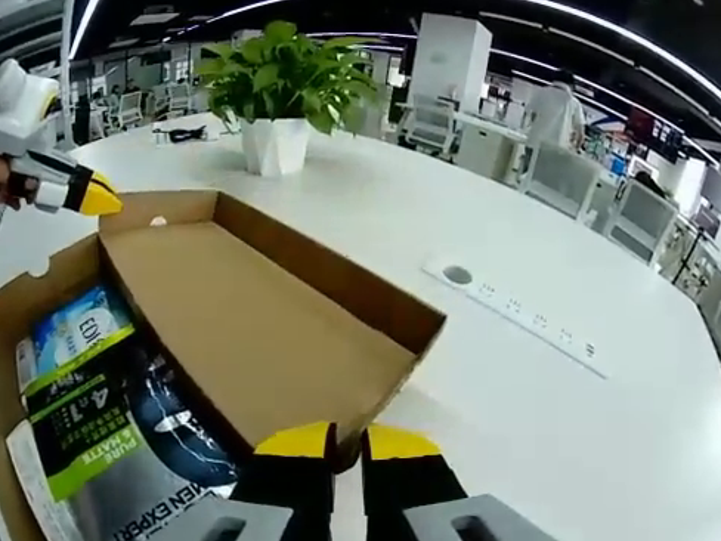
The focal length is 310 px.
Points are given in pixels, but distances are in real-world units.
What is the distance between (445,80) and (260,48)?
5.14 metres

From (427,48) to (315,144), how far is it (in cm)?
504.7

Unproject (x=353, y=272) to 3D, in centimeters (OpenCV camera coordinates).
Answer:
(-0.5, 0.2, 25.2)

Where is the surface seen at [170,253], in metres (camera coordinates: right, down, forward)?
(-0.176, -0.018, 0.252)

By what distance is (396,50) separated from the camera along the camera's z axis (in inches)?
201.89

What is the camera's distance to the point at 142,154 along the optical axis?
74.8 cm

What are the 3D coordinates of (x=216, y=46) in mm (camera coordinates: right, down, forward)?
(-279, -454, 454)

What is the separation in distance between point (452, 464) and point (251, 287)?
0.707ft

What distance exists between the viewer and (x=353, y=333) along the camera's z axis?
0.770ft

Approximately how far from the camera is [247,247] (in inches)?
12.15

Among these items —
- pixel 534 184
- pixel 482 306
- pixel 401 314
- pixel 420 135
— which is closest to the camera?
pixel 401 314

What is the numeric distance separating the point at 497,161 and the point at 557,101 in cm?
97.8

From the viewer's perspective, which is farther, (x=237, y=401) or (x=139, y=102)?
(x=139, y=102)

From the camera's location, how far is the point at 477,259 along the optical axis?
449 millimetres

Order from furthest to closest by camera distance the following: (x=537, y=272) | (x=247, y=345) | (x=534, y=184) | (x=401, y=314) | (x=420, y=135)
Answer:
(x=420, y=135) > (x=534, y=184) > (x=537, y=272) > (x=401, y=314) > (x=247, y=345)

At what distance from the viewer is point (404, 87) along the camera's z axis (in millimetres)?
4899

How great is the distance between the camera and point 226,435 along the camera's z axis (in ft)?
0.43

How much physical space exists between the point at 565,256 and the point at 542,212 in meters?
0.25

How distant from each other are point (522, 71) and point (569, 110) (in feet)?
14.70

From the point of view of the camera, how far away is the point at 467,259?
445 millimetres

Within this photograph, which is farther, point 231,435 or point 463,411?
point 463,411

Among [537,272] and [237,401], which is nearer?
[237,401]

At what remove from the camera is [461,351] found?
297mm
